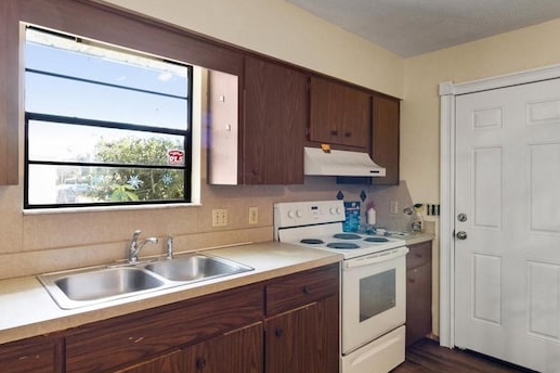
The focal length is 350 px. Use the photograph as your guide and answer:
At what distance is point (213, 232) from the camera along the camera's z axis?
7.18 feet

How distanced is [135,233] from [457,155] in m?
2.58

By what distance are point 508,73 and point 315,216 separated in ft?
5.95

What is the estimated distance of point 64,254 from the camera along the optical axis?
5.23 ft

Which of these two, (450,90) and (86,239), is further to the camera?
(450,90)

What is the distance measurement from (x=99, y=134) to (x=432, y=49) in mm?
2766

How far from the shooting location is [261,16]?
216 cm

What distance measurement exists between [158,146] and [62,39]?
714 mm

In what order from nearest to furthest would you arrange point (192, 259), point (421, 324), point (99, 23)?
point (99, 23)
point (192, 259)
point (421, 324)

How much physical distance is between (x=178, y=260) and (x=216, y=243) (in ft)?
1.15

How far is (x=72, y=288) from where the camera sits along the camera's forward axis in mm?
1529

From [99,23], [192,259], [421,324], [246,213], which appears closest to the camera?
[99,23]

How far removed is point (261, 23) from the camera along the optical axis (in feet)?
7.07

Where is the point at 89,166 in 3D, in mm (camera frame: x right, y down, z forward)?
(-1012, -105, 1804)

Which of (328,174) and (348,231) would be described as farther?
(348,231)

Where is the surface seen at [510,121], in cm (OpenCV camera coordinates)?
(173, -48, 270)

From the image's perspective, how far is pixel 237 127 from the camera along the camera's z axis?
79.0 inches

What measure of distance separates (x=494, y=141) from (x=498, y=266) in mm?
966

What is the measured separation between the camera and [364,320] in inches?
89.2

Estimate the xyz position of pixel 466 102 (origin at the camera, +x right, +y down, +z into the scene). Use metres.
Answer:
(1.52, -0.69, 2.93)

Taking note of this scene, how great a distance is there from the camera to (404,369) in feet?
8.41

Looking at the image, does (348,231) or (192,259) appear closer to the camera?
(192,259)

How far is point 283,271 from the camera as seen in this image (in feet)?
5.83
